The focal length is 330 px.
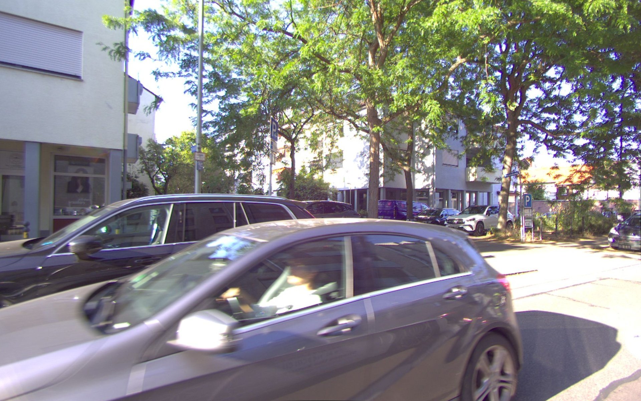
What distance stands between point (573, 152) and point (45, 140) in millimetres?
23653

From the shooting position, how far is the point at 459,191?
29.1 m

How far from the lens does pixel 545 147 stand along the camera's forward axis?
20.5m

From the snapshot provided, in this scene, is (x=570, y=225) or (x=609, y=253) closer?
(x=609, y=253)

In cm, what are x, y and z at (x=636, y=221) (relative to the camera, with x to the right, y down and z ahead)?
(1252, 72, 1311)

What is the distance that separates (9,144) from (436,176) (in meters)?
25.4

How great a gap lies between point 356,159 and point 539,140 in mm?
13933

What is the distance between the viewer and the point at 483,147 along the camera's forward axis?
23.2 meters

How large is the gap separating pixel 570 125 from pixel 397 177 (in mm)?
12754

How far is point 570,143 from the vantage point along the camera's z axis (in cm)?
1874

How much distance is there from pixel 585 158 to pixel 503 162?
696 cm

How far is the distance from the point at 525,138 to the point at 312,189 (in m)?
16.6

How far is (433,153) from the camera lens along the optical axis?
1043 inches

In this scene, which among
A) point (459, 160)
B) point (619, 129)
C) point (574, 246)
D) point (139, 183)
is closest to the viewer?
point (574, 246)

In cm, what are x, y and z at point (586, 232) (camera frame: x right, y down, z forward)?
(1405, 152, 1752)

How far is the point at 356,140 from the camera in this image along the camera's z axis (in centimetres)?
2864

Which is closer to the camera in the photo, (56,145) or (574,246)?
(56,145)

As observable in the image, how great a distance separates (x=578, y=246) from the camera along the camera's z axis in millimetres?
12090

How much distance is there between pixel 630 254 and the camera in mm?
11186

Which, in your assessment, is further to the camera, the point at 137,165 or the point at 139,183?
the point at 137,165

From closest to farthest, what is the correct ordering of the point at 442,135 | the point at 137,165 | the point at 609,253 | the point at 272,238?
the point at 272,238 < the point at 609,253 < the point at 442,135 < the point at 137,165

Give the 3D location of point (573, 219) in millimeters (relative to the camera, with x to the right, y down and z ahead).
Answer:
(14553, 895, 19115)

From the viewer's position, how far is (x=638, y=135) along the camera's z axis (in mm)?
16651
